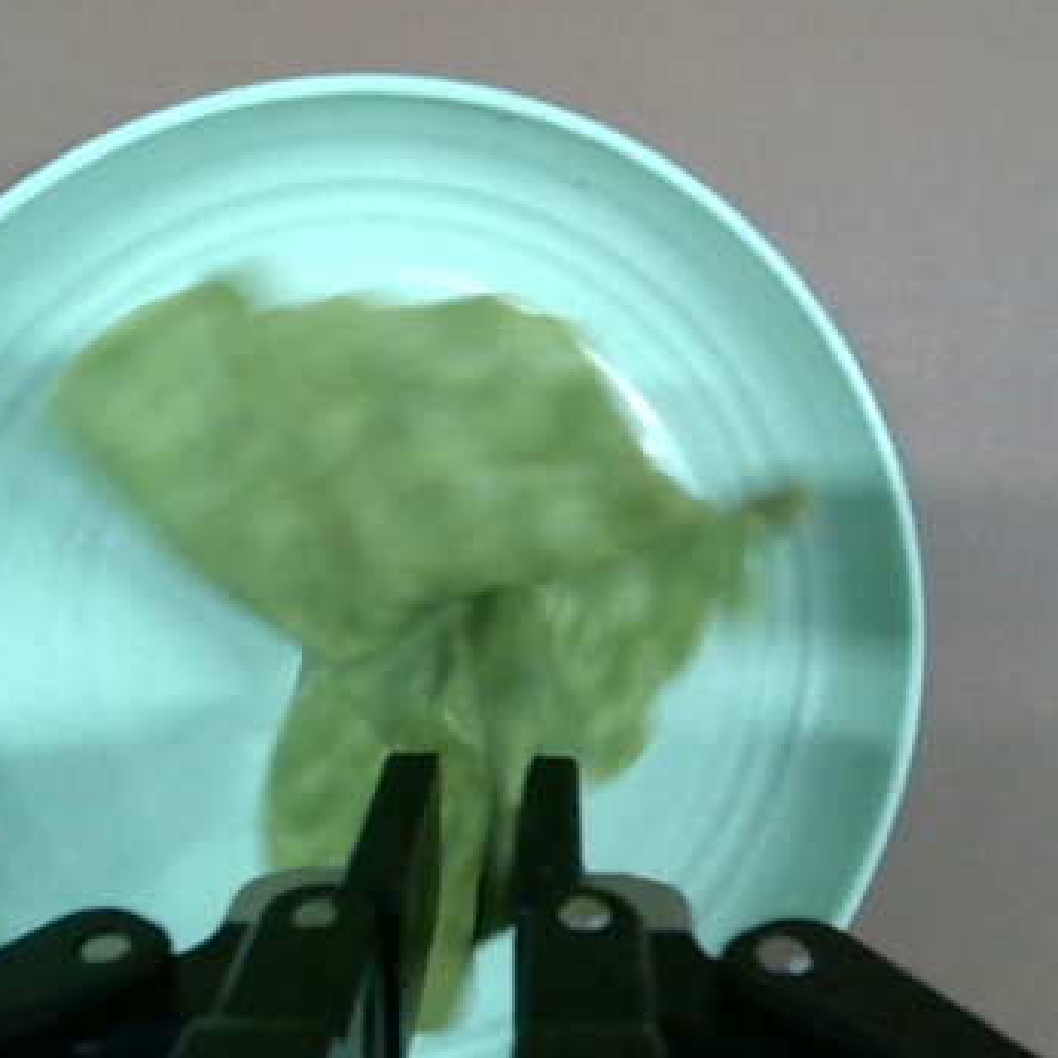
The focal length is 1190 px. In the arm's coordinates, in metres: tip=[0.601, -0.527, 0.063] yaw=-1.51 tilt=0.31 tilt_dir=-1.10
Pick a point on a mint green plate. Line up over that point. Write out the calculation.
Mint green plate: at (13, 721)
Going straight down, the gripper lands at: (481, 862)
Gap right in the picture ~ -0.068 m
Gap up in the picture ~ 0.012 m
Picture right, in the arm's axes = (cos(yaw), sin(yaw)) = (cos(-1.51), sin(-1.51)) = (0.061, -0.998)
Picture up, in the arm's axes = (-sin(yaw), cos(yaw)) = (0.998, 0.061)
Move = gap right * picture right + gap up * picture up = -0.068 * (0.061, -0.998) + 0.012 * (0.998, 0.061) = (0.008, 0.069) m
Target = tip + move = (0.601, -0.527) + (0.008, 0.069) = (0.609, -0.458) m
Distance to move = sqrt(0.008**2 + 0.069**2) = 0.069 m
Lined up before the move (within 0.02 m)? 0.069 >= 0.02, so no
